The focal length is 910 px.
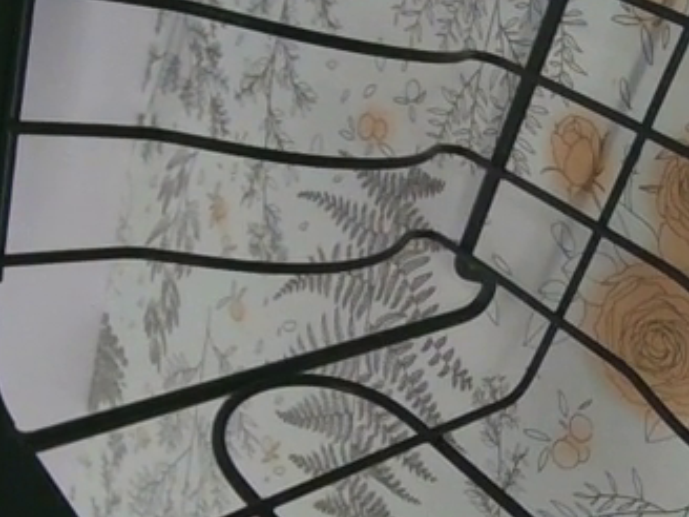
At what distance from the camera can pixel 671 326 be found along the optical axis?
0.234m

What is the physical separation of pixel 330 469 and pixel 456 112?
143 mm

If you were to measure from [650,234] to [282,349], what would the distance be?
0.165 metres

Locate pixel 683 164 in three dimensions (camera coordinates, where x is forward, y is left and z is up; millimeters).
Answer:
(227, -87, 24)

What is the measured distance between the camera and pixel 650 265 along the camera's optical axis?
0.775 ft

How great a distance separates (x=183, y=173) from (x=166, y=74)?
4.3 centimetres

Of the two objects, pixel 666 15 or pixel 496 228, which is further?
pixel 496 228

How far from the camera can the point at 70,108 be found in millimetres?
397

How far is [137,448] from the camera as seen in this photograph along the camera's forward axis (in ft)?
1.465

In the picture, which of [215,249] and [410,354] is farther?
[215,249]

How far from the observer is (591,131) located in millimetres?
246

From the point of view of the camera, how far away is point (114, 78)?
0.403 metres

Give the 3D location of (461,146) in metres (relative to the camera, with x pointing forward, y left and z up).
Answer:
(0.281, -0.037, 0.035)

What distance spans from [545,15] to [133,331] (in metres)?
0.263

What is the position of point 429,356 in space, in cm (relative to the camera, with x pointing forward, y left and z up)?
(30.0, -2.9, -3.2)

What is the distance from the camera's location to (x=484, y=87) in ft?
0.892

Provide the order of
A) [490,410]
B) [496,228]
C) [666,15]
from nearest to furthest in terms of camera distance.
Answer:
1. [666,15]
2. [490,410]
3. [496,228]

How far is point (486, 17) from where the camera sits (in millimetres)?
269

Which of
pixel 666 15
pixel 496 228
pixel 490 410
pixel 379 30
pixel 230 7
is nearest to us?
pixel 666 15

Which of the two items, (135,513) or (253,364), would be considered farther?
(135,513)

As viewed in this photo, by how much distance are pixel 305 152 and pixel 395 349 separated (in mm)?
78

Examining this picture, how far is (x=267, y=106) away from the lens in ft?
1.143

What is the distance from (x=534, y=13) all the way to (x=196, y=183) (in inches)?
7.07
